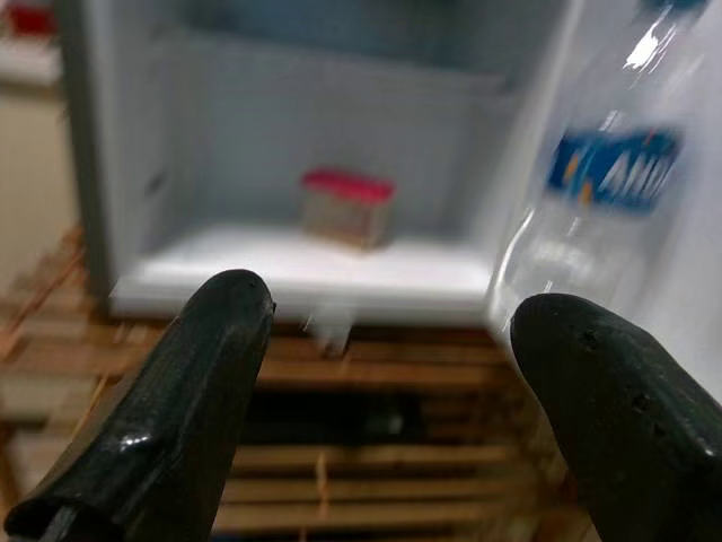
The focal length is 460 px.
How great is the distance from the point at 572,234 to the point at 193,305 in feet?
0.784

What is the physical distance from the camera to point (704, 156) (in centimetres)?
24.9

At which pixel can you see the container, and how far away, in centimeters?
(346,206), 46.6 centimeters

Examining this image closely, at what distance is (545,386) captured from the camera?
9.0cm

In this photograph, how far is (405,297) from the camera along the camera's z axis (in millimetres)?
419

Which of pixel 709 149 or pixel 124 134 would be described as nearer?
pixel 709 149

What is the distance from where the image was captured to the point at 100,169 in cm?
33.7

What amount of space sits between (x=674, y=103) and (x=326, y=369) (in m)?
0.289

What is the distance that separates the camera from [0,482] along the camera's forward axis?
0.390m

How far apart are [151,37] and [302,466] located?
43.4cm

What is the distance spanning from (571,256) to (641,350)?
216 mm

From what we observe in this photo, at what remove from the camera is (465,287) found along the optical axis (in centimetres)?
44.1

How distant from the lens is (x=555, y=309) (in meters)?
0.087

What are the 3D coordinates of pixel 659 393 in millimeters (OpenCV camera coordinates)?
(42, 18, 63)

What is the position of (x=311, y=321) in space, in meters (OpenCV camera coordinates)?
(-0.044, 0.049, 0.408)

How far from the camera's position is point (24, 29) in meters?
0.868

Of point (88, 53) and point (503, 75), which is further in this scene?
point (503, 75)
